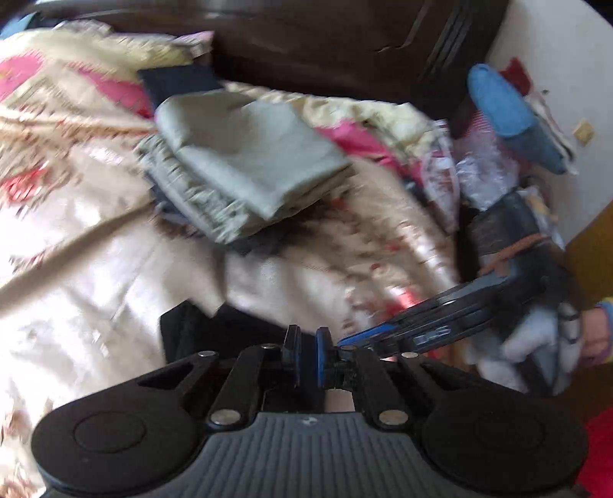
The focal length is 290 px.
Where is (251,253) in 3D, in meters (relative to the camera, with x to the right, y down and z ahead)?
(-0.061, -0.013, 0.297)

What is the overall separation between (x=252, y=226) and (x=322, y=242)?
0.109 meters

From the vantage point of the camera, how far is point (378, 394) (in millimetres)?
67

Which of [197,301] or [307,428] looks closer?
[307,428]

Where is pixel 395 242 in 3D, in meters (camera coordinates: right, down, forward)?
(0.109, -0.029, 0.352)

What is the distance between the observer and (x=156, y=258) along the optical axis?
25.5 centimetres

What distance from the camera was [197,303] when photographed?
0.246 meters

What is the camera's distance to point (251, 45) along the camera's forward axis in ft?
1.519

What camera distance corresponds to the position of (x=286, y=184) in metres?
0.238

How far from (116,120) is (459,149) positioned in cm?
63.2

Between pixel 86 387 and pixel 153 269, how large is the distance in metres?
0.132

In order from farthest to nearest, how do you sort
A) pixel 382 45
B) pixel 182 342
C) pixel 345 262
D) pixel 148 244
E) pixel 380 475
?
1. pixel 382 45
2. pixel 345 262
3. pixel 148 244
4. pixel 182 342
5. pixel 380 475

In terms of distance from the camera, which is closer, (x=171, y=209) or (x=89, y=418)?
(x=89, y=418)

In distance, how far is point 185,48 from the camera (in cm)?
40.6

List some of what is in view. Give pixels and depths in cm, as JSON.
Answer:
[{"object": "dark wooden headboard", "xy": [306, 46], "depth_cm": 46.2}]

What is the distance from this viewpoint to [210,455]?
0.047 meters

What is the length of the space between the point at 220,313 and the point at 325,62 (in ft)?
1.793

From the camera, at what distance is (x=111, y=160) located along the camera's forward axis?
288 mm
